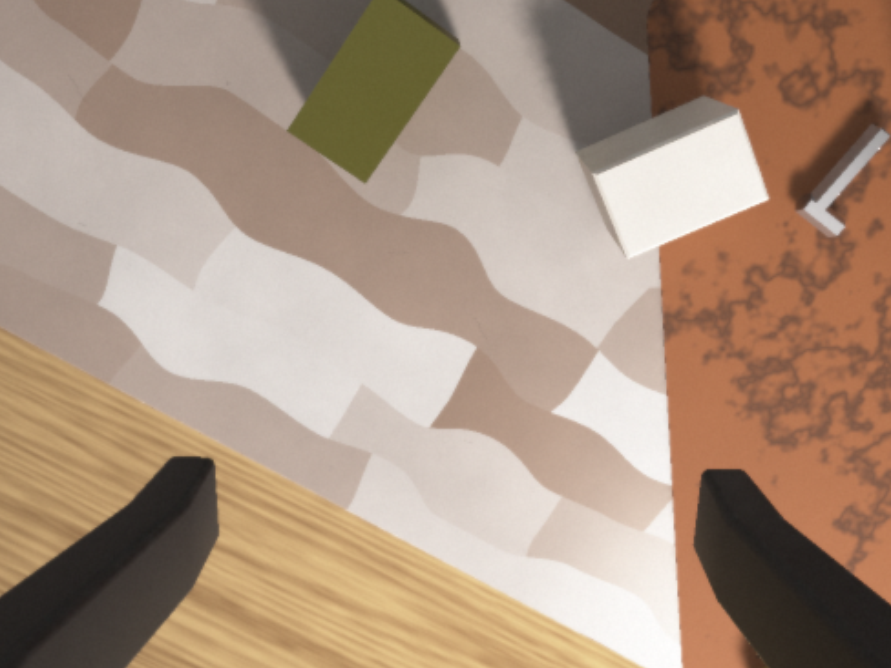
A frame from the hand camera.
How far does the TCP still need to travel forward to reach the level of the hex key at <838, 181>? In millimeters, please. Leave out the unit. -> 143
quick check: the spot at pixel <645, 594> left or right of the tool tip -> right
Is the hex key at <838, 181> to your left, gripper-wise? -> no
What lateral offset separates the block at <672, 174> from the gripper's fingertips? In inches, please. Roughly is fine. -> right: 3
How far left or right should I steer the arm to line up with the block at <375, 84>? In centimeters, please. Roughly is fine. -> left: 3
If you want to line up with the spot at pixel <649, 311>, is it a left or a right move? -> right
